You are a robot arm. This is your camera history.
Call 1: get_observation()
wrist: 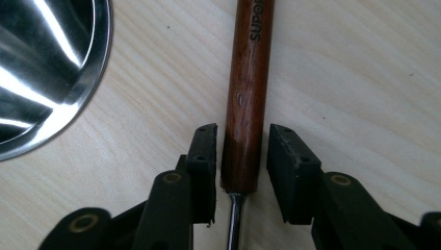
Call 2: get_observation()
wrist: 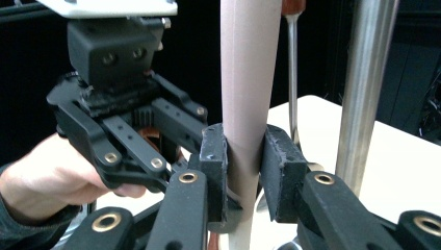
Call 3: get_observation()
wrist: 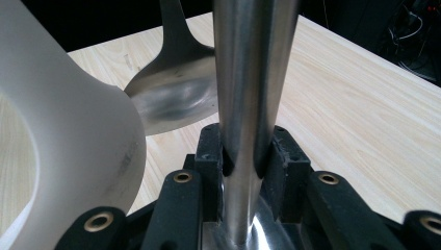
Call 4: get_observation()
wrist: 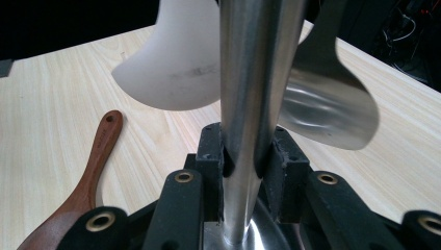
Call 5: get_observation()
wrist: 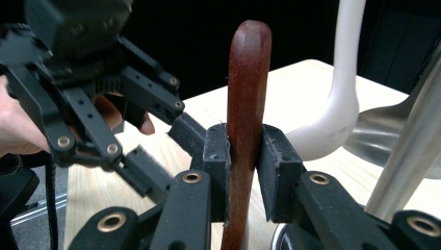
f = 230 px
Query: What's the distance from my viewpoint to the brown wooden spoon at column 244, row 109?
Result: The brown wooden spoon at column 244, row 109 sits about 82 millimeters away.
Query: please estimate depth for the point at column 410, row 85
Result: It's 1108 millimeters away.
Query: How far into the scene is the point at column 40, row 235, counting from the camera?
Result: 1012 millimeters from the camera.
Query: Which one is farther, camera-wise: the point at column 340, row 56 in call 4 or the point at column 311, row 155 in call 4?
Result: The point at column 340, row 56 in call 4 sits farther back.
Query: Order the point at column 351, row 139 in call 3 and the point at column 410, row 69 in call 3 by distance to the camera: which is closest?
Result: The point at column 351, row 139 in call 3, by the look of it.
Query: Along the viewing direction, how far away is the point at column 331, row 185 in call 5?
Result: 65 millimeters from the camera.
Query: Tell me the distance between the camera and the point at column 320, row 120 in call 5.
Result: 143 millimeters or so.
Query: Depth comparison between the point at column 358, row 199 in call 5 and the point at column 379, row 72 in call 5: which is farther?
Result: My answer is the point at column 379, row 72 in call 5.
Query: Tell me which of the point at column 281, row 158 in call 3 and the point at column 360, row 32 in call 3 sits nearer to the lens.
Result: The point at column 281, row 158 in call 3 is closest.
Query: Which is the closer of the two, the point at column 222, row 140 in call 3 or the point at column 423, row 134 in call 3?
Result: Going with the point at column 222, row 140 in call 3.
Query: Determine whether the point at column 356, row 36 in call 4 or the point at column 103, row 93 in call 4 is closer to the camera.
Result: That's the point at column 103, row 93 in call 4.
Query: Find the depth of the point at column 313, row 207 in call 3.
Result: 67 millimeters or so.
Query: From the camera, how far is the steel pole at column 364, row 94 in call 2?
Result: Its depth is about 122 millimeters.
